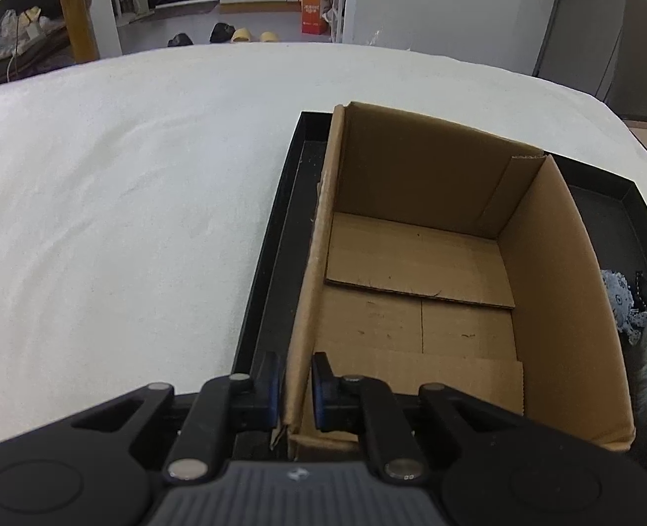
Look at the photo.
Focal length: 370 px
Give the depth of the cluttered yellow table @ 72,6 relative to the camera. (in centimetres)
about 69.0 centimetres
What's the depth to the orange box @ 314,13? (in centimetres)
about 175.7 centimetres
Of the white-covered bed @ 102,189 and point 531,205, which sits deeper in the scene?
the white-covered bed @ 102,189
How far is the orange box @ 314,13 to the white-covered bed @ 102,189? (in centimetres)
about 197.8 centimetres
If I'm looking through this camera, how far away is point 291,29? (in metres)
about 1.898 metres
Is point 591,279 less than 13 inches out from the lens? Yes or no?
yes
